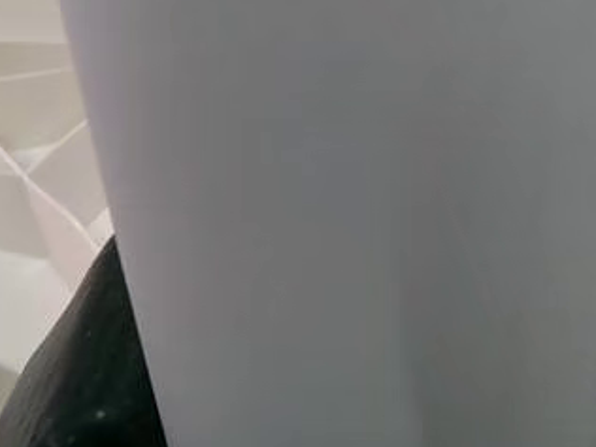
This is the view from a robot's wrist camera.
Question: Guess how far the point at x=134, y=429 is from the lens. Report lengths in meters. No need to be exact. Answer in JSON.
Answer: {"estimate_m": 0.06}

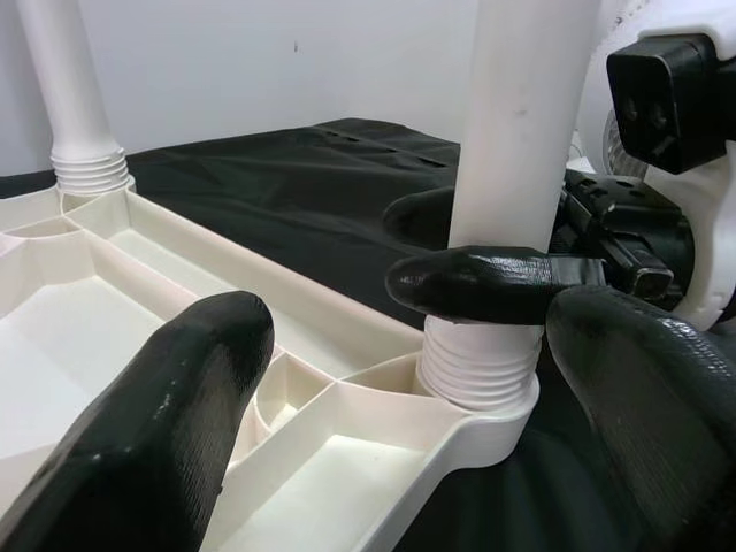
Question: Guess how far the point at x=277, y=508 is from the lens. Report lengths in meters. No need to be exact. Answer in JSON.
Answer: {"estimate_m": 0.18}

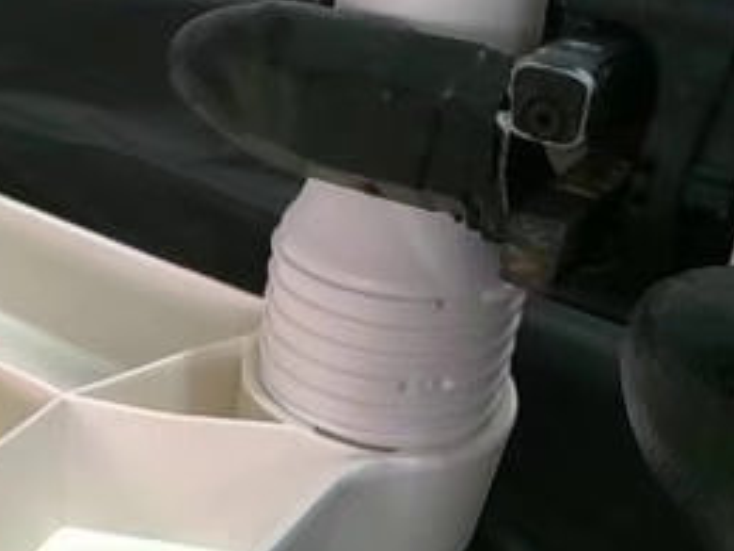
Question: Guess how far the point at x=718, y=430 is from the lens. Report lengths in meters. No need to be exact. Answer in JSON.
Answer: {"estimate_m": 0.09}

